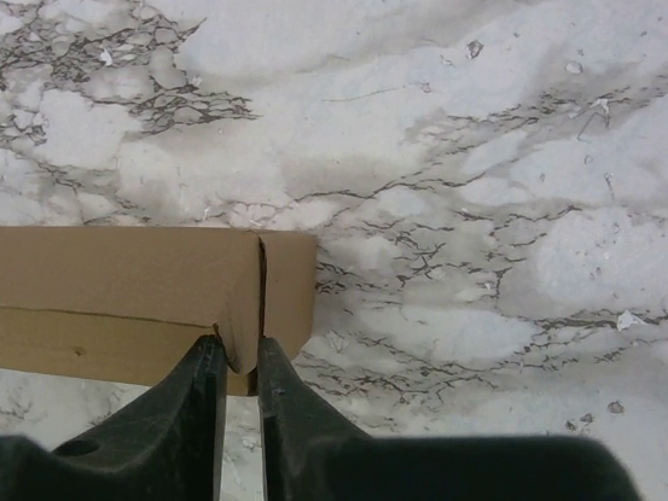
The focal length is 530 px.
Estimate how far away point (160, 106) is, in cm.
27.2
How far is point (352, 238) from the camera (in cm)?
24.7
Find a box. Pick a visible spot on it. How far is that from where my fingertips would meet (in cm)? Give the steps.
Where the fingertips would meet: at (240, 348), depth ≈ 14.9 cm
Box: at (83, 302), depth ≈ 14.7 cm
Ahead = object depth - fingertip depth = 14.7 - 14.9 = -0.2 cm
Right of the fingertips ≈ -4.4 cm
Down from the fingertips ≈ -1.3 cm
Distance = √(ahead² + right² + down²) = √((-0.2)² + (-4.4)² + (-1.3)²) = 4.6 cm
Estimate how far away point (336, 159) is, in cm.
24.8
